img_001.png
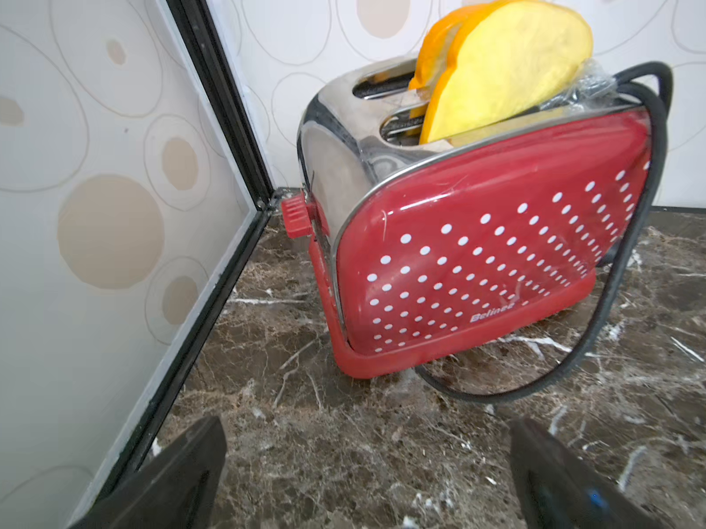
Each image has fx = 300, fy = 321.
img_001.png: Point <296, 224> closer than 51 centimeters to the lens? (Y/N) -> Y
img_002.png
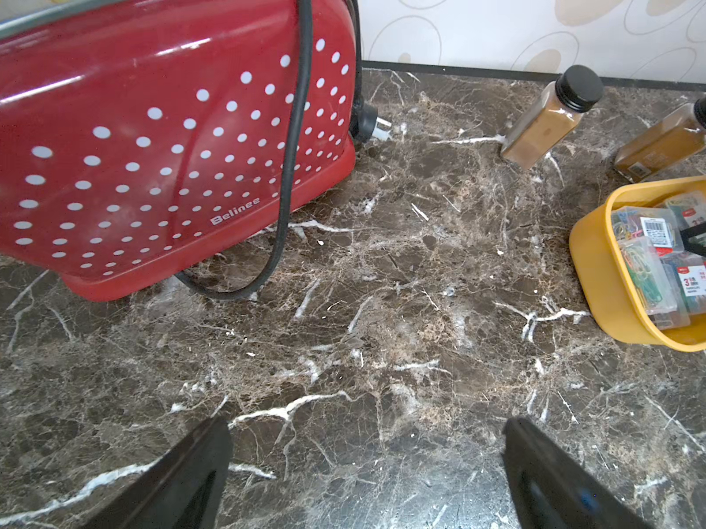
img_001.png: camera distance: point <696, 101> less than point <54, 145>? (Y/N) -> N
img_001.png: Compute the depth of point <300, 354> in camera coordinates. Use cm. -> The range from the camera to point <300, 354> is 30.6 centimeters.
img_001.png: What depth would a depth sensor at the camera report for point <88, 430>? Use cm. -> In camera coordinates, point <88, 430> has a depth of 28.2 centimeters.
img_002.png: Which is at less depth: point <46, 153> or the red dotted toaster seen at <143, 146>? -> Comparing point <46, 153> and the red dotted toaster seen at <143, 146>, the smaller distance from the camera belongs to point <46, 153>.
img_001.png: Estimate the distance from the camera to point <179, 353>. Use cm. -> From the look of it, point <179, 353> is 36.8 centimeters from the camera.
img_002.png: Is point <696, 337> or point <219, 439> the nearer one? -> Of point <696, 337> and point <219, 439>, the one in front from the camera's view is point <219, 439>.
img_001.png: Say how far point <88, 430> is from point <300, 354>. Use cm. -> The real-world distance between point <88, 430> and point <300, 354> is approximately 19.8 centimeters.
